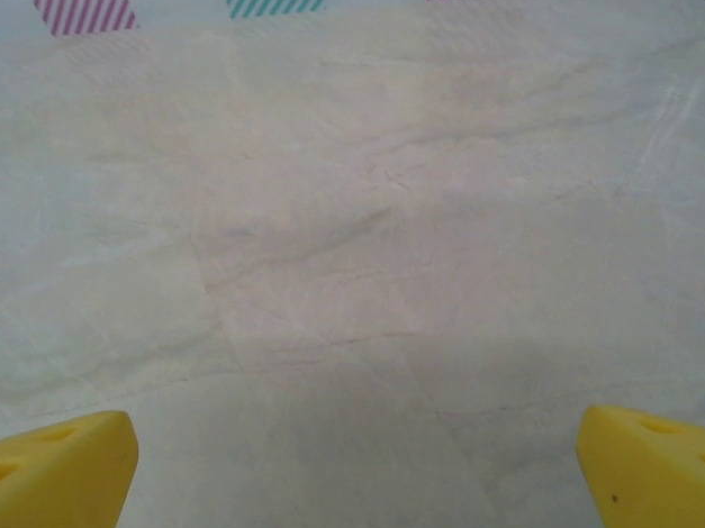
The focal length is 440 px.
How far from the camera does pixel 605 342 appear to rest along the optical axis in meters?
0.168

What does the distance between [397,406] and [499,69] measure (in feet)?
0.785

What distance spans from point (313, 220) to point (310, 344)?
0.069m

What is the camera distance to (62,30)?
1.350 feet

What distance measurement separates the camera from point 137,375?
17.6cm

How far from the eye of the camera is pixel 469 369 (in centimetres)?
16.6

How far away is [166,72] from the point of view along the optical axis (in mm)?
334

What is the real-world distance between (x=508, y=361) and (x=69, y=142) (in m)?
0.297

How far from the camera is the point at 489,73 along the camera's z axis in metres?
0.290

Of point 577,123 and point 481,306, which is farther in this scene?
point 577,123

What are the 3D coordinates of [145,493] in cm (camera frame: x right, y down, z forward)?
(-7.0, 7.8, 14.8)

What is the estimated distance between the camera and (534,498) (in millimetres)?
138

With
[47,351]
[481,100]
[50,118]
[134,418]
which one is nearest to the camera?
[134,418]

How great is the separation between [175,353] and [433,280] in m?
0.113

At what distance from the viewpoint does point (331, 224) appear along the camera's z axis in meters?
0.219

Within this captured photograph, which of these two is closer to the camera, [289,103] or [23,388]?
[23,388]

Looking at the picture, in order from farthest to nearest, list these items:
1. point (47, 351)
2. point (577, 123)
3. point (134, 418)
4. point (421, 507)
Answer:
point (577, 123)
point (47, 351)
point (134, 418)
point (421, 507)

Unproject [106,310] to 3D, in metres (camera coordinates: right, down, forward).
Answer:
(-0.112, 0.021, 0.198)

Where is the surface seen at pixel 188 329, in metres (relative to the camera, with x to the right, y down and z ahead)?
(-0.070, 0.028, 0.188)

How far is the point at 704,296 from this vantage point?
0.176 metres

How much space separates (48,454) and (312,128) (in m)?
0.231

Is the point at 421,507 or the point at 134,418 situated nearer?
the point at 421,507

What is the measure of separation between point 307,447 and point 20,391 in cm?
12.2
